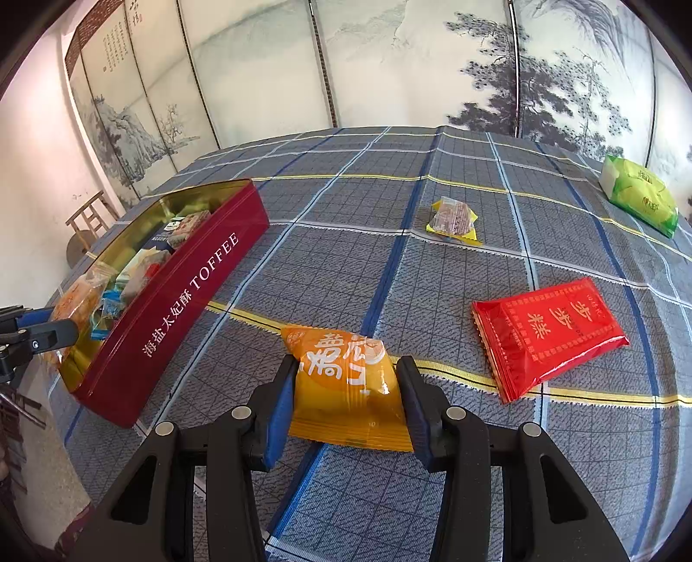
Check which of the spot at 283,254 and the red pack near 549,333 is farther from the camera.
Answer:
Probably the spot at 283,254.
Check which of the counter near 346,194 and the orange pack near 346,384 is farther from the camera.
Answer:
Probably the counter.
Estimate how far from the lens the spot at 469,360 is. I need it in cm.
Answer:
About 12.7 centimeters.
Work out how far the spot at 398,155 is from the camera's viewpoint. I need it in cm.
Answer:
34.1 centimeters or so.
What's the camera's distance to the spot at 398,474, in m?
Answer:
It's roughly 0.096 meters from the lens.
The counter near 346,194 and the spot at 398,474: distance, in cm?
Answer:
Close to 25.5 centimeters.
